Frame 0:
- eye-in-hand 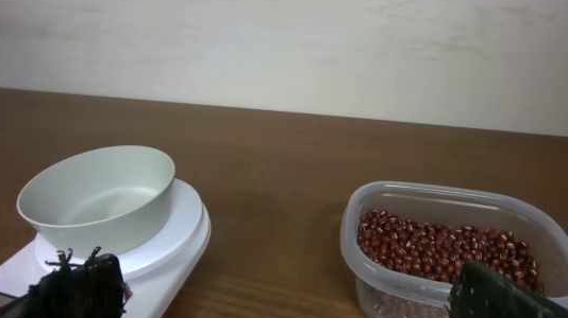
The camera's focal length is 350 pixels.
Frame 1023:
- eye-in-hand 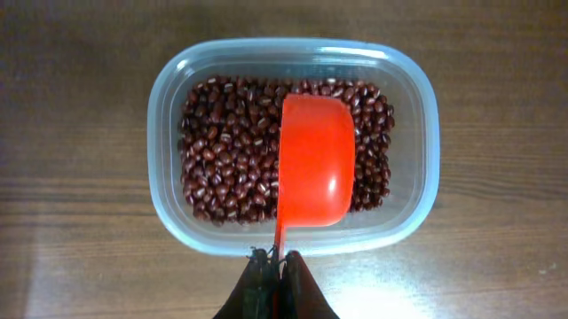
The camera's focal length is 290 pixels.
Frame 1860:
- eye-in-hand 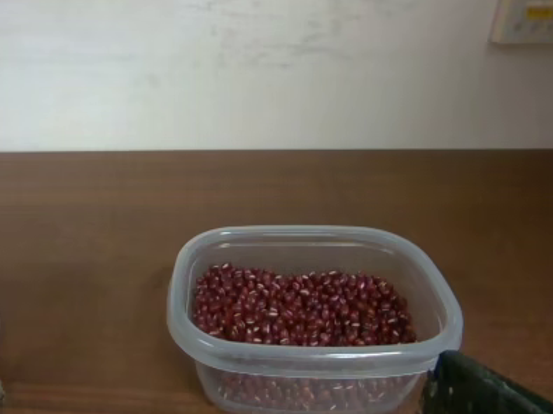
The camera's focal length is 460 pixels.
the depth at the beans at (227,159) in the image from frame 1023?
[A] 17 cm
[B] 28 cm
A
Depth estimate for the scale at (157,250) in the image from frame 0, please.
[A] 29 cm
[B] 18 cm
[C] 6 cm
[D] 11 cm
A
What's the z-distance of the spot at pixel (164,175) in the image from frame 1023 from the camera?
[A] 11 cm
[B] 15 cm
B
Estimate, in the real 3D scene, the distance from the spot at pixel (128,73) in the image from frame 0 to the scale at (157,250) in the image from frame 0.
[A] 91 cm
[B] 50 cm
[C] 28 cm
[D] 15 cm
B
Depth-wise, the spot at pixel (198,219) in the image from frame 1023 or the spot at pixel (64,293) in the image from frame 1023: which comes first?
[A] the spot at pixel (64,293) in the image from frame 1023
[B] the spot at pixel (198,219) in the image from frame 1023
B
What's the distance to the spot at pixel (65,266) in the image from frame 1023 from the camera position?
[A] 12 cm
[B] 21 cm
B
